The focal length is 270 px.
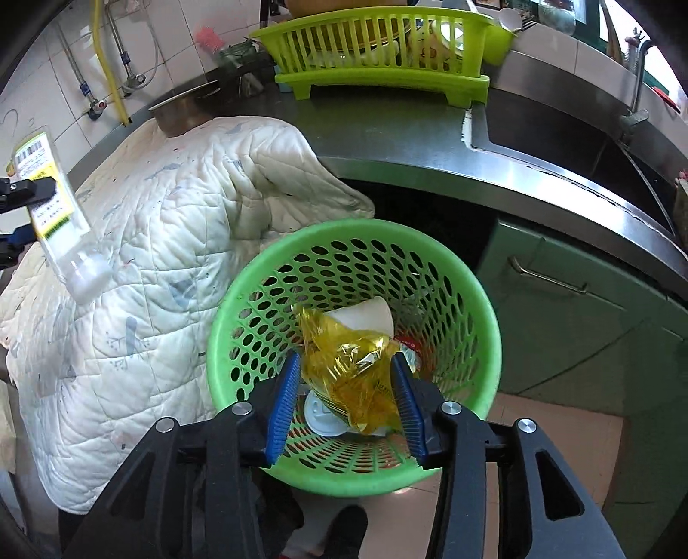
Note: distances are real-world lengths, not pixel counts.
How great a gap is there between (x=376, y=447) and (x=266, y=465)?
272 millimetres

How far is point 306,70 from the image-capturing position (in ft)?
1.17

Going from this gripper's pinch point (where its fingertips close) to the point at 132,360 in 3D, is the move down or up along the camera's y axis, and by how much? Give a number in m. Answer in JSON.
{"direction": "down", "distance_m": 0.036}

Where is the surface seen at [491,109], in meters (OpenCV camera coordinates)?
(0.259, -0.319, 0.324)

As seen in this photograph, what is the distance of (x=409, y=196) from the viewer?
0.977 ft

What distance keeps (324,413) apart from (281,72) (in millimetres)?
604

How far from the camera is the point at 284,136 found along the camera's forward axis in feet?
0.97

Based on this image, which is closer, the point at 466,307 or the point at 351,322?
the point at 466,307

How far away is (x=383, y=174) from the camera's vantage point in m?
0.27

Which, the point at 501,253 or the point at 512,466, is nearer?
the point at 512,466

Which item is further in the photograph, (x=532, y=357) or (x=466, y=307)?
(x=532, y=357)

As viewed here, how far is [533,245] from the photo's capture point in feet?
0.81

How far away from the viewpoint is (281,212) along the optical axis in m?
0.39

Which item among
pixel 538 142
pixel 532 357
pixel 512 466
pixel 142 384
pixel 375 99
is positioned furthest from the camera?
pixel 532 357

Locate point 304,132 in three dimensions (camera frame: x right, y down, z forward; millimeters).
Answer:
(-54, -221, 316)

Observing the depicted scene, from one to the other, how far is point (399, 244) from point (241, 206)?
0.701 ft

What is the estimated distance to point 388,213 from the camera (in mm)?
337

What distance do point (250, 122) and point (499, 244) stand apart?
0.43 metres

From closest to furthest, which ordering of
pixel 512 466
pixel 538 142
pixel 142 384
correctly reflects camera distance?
pixel 512 466 < pixel 142 384 < pixel 538 142

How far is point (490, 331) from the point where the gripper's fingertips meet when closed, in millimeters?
144

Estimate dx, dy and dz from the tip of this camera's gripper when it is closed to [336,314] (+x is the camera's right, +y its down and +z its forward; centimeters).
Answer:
(-1.0, -0.9, 21.2)

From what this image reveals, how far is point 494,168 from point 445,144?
2.65 inches

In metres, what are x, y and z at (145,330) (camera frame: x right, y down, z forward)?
(-0.213, 0.040, 0.226)

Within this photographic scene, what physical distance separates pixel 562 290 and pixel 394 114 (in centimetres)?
34.8

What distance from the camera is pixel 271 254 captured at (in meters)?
0.28

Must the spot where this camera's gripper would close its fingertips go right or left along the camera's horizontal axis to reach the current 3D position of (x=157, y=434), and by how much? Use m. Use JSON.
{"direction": "left", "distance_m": 0.057}

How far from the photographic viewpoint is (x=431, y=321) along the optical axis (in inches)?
12.74
